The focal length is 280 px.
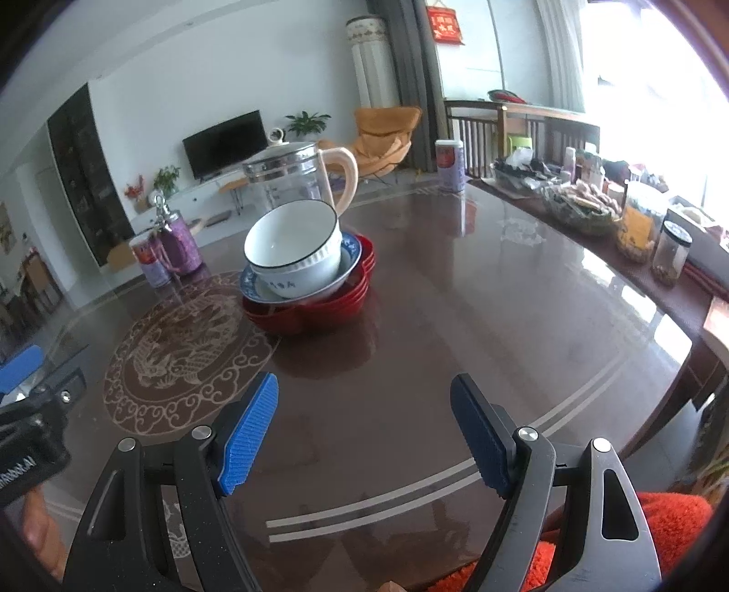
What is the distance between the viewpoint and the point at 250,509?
6.89 inches

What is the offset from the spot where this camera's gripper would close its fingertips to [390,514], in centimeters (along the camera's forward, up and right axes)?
(3.5, -12.2, 2.1)

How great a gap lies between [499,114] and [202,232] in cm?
267.9

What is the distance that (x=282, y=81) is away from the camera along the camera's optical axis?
2120mm

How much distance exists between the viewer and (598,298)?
0.279 meters

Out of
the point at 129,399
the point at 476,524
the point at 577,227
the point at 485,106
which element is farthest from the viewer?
the point at 485,106

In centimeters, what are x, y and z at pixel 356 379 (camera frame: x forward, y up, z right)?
(26.9, -7.6, -0.4)

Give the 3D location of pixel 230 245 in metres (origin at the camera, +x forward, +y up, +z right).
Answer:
(0.594, 0.129, -0.300)

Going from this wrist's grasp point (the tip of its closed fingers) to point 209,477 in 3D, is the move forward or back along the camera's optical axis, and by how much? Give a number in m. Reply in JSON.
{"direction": "back", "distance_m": 0.073}

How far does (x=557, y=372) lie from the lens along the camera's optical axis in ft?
0.735

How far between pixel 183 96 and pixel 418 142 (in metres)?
2.469

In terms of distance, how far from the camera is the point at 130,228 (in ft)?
7.559

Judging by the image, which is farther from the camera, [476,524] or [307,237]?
[307,237]

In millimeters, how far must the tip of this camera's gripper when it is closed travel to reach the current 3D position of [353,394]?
137

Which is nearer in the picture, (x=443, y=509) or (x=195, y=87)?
(x=443, y=509)

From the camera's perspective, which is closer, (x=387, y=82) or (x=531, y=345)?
(x=531, y=345)

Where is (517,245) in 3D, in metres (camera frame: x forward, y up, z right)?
(0.400, 0.091, 0.255)

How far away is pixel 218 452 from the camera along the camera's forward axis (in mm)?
66

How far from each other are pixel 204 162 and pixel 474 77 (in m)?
2.764

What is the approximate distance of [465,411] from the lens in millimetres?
94

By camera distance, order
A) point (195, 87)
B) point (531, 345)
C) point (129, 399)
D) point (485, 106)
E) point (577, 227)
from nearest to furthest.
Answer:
point (531, 345)
point (129, 399)
point (577, 227)
point (485, 106)
point (195, 87)

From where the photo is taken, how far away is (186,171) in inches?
92.43

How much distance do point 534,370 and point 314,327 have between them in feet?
0.776

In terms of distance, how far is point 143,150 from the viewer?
2.013 m

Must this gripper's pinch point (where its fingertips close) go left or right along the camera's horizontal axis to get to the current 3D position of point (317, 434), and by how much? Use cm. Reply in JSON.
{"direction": "left", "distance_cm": 3.9}

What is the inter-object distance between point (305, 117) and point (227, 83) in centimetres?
95.7

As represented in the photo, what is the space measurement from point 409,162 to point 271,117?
1.481m
